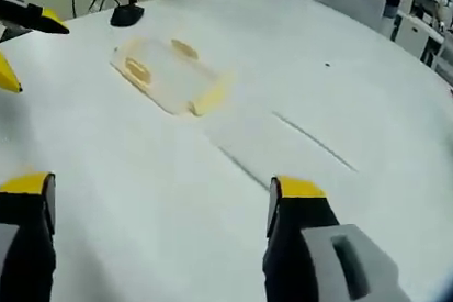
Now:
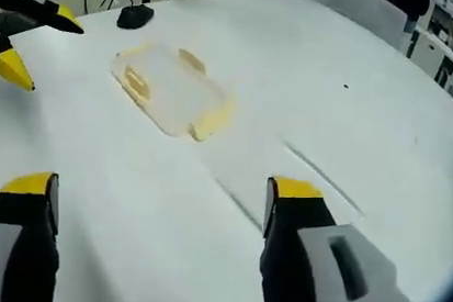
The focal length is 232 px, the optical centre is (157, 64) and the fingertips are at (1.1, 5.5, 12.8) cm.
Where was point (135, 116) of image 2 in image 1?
[137, 100]
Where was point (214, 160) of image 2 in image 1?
[215, 132]
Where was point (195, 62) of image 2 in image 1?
[188, 49]
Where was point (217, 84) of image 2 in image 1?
[210, 68]
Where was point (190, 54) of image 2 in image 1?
[182, 43]
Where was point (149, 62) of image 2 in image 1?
[146, 52]
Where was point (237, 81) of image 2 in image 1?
[228, 66]
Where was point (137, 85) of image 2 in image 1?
[138, 72]
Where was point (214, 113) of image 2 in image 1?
[209, 92]
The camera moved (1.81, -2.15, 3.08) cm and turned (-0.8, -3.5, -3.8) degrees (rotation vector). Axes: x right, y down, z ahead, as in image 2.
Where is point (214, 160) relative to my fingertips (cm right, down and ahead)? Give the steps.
Same point in image 1: (215, 132)
Lens distortion: too large to triangulate
Estimated depth ≈ 23.1 cm
Right of the camera ≈ 6.2 cm
Down from the camera ≈ 10.4 cm
Offset = (right, down, depth) - fingertips = (6.2, 10.4, 23.1) - (1.1, 5.5, 12.8) = (5.1, 4.9, 10.3) cm
Would the fingertips close on that exact spot? no
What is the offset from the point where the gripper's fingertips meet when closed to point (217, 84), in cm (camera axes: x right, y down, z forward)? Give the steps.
Same point in image 1: (210, 68)
Lens distortion: small
Without the rotation = (210, 68) rotated by (0.8, 3.5, 3.8) degrees = (225, 69)
Shift in y = 69 - 84 = -15 px
Pixels from centre = 69 - 64 = 5 px
Depth = (focal length · move down - pixels from centre · move ahead) / shift = (232 · (-2.15) - 5 · 3.08) / (-15) = (-498.8 - 15.4) / (-15) = -514.2 / (-15) = 34.3 cm
Right of the camera ≈ 9.1 cm
Down from the camera ≈ 2.9 cm
Offset = (right, down, depth) - fingertips = (9.1, 2.9, 34.3) - (1.1, 5.5, 12.8) = (8.0, -2.6, 21.5) cm
Would the fingertips close on that exact spot? no
